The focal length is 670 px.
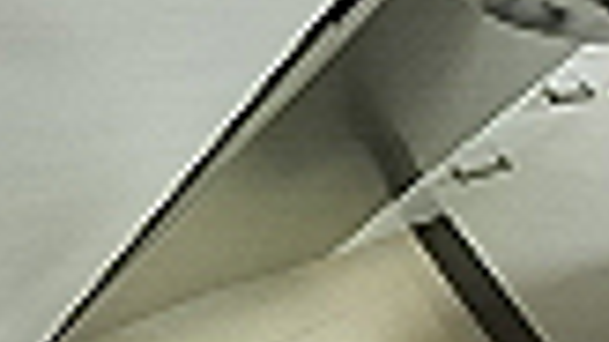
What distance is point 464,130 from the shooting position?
1050 millimetres

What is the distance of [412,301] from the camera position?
157.9cm

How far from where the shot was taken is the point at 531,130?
1.357 m

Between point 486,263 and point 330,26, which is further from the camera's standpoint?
point 486,263

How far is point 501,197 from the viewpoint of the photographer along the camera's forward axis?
62.94 inches

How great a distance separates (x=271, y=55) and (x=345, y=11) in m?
0.067

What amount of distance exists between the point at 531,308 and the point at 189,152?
4.047 feet

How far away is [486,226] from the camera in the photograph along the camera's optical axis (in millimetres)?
1634

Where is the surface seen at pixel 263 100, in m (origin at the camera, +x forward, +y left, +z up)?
(0.573, 0.035, 0.061)

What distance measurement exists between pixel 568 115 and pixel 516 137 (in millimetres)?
196

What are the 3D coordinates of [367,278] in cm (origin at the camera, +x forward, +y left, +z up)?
(153.2, -14.0, -23.8)

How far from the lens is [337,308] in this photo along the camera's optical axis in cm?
141.5

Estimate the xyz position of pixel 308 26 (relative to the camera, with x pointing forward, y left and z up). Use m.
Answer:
(0.510, -0.003, 0.112)

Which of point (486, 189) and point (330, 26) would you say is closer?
point (330, 26)

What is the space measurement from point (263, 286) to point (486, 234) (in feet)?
1.985

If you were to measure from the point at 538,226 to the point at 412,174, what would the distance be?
58.4 cm

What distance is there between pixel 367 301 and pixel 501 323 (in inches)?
14.91

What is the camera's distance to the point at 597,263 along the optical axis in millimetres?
1502

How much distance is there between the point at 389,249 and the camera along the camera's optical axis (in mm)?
1661

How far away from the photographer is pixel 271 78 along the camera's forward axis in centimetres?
55.7
